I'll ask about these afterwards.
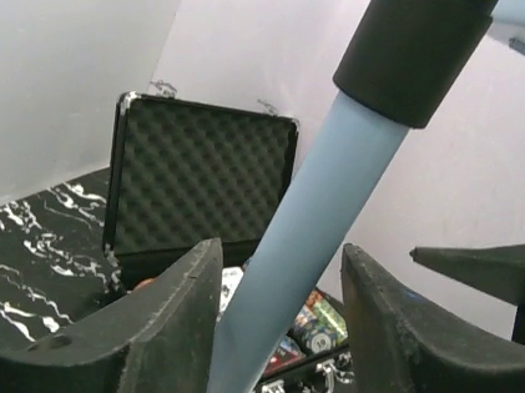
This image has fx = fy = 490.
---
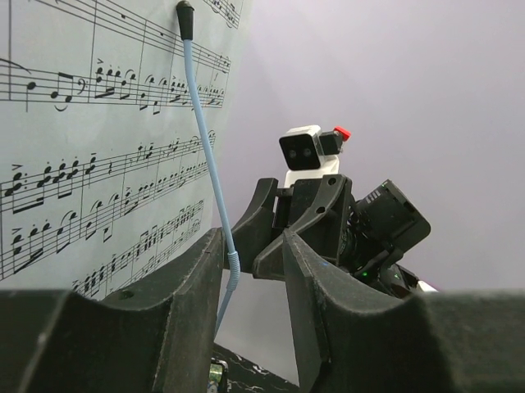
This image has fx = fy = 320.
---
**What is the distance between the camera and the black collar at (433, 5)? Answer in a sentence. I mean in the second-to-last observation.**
The distance between the camera and the black collar at (433, 5) comes out to 3.9 in.

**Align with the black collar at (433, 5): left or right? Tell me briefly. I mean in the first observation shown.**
The black collar at (433, 5) lies to the gripper's right.

